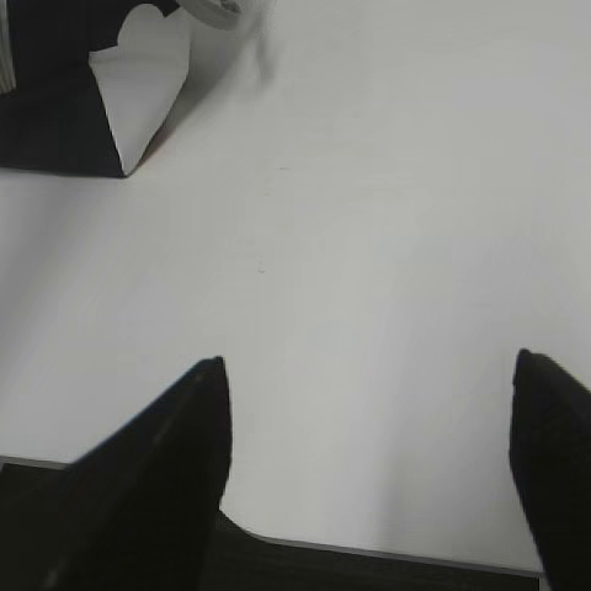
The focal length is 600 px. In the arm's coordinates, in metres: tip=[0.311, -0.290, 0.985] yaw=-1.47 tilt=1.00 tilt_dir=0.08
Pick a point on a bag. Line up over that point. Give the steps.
Bag: at (81, 76)
Going straight down, the gripper lands at: (355, 559)
Error right in the image ≈ -0.188 m
Error up in the image ≈ 0.301 m
Image right, in the arm's axes = (cos(yaw), sin(yaw)) = (cos(-1.47), sin(-1.47)) = (0.101, -0.995)
Image up, in the arm's axes = (-sin(yaw), cos(yaw)) = (0.995, 0.101)
Move = error right · image right + error up · image up = -0.188 · (0.101, -0.995) + 0.301 · (0.995, 0.101) = (0.281, 0.217) m
New position = tip + move = (0.311, -0.290) + (0.281, 0.217) = (0.592, -0.073) m
Distance to move = √(0.281² + 0.217²) = 0.355 m
Lined up to begin with (within 0.02 m)? 0.355 ≥ 0.02, so no
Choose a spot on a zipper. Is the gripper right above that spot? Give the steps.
Zipper: at (1, 48)
Going straight down, the gripper lands at: (355, 559)
Error right in the image ≈ -0.212 m
Error up in the image ≈ 0.271 m
Image right, in the arm's axes = (cos(yaw), sin(yaw)) = (cos(-1.47), sin(-1.47)) = (0.101, -0.995)
Image up, in the arm's axes = (-sin(yaw), cos(yaw)) = (0.995, 0.101)
Move = error right · image right + error up · image up = -0.212 · (0.101, -0.995) + 0.271 · (0.995, 0.101) = (0.248, 0.238) m
New position = tip + move = (0.311, -0.290) + (0.248, 0.238) = (0.559, -0.052) m
Distance to move = √(0.248² + 0.238²) = 0.344 m
Lined up (within 0.02 m)? 0.344 ≥ 0.02, so no
